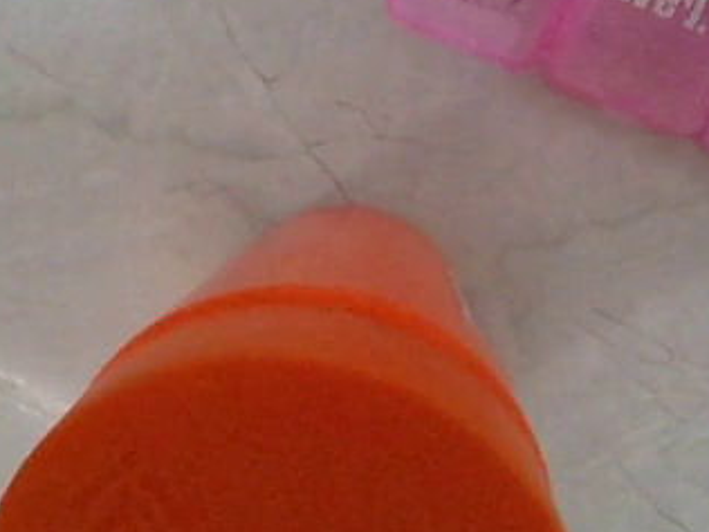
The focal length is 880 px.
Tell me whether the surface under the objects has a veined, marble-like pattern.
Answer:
Yes, the surface has a veined, marble-like pattern.
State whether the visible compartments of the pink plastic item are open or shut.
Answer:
Shut
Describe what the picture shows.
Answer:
A large orange, tapered, round-ended object is seen close up on a pale surface, with part of a pink translucent plastic case in the top right corner.
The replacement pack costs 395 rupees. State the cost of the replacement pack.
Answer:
395 rupees
Let me know whether the pill box @ <680, 25> is farther from the camera than 28 cm.
Answer:
No.
